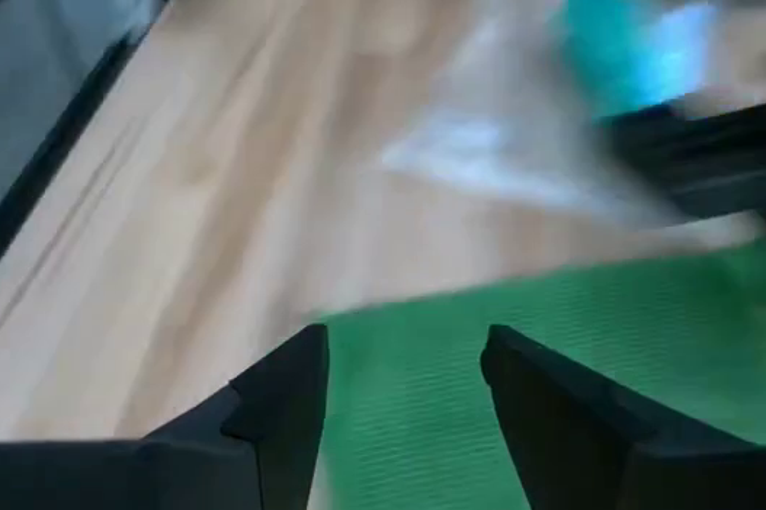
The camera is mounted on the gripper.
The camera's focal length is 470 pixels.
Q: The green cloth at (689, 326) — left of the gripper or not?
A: nope
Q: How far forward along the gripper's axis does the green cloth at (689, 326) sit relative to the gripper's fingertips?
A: about 9.4 centimeters
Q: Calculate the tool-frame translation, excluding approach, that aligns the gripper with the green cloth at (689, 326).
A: right 13.6 centimeters, then down 4.6 centimeters
